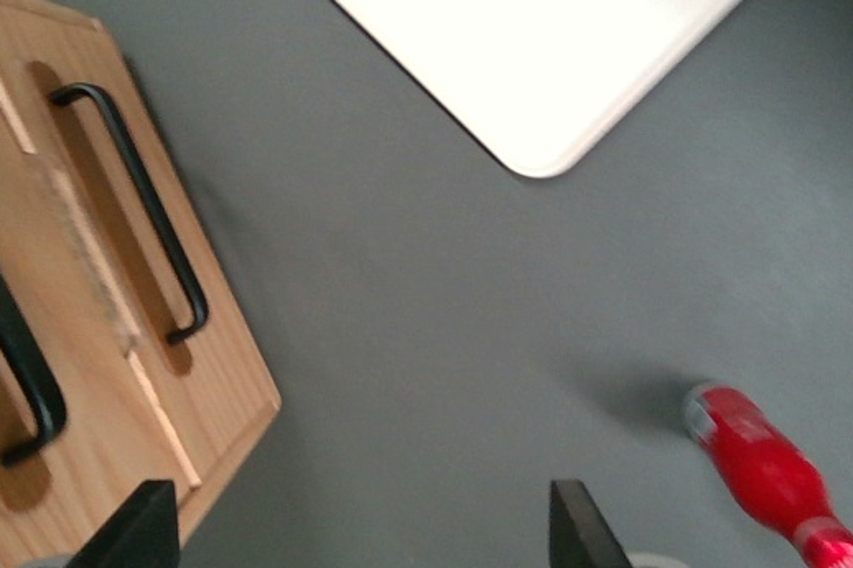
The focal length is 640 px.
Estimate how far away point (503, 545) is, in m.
0.55
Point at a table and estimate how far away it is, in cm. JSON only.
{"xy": [405, 307], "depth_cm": 51.8}
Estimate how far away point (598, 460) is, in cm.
52.6
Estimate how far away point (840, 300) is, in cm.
47.6
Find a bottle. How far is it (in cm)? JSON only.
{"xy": [776, 479], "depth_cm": 38.2}
